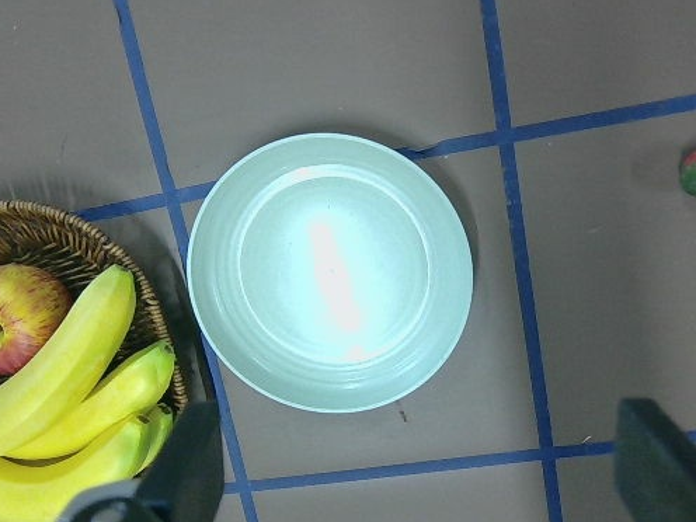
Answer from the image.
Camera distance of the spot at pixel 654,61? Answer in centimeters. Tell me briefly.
40.6 centimeters from the camera.
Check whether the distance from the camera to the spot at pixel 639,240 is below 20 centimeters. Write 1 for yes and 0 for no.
0
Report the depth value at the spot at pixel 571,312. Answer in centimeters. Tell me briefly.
Roughly 45.4 centimeters from the viewpoint.
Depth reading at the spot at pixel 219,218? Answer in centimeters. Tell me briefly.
It's 45.3 centimeters away.
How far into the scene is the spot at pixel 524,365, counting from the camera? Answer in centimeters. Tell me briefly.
Maybe 46.9 centimeters.
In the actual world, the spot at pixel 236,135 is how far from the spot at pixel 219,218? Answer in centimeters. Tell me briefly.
Straight line: 5.8 centimeters.
